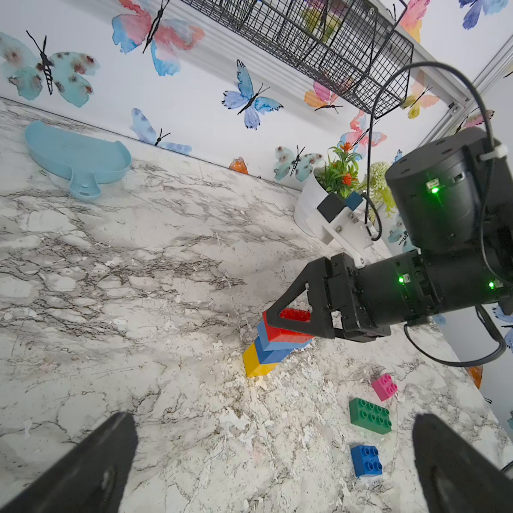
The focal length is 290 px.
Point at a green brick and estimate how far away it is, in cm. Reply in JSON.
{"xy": [368, 415], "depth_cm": 43.2}
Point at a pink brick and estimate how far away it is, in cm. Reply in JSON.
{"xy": [385, 387], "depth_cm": 48.3}
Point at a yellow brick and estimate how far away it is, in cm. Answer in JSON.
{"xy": [255, 369], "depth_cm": 37.1}
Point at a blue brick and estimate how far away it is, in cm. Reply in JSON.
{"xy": [366, 453], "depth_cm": 38.6}
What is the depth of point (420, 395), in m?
0.54
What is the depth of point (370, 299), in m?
0.24
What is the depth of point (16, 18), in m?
0.46
